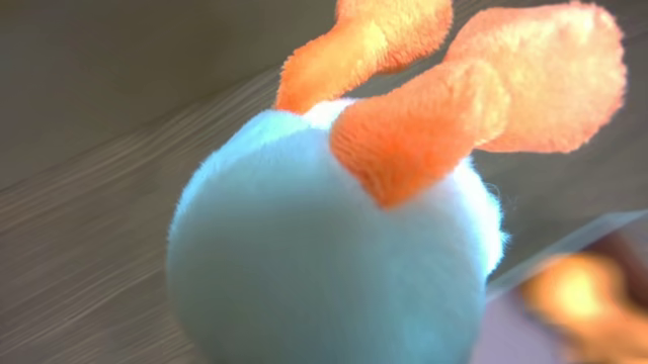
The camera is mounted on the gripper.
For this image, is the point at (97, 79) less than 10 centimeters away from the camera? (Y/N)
N.
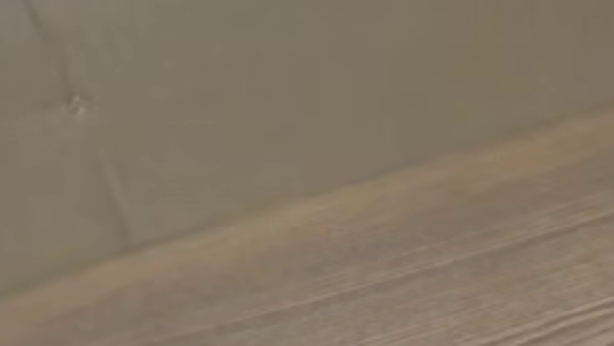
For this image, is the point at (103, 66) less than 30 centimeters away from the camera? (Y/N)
N.
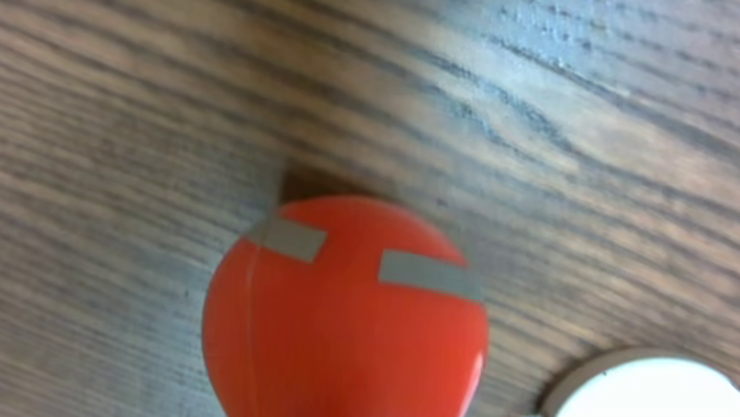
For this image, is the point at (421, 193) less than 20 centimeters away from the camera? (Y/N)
Y.
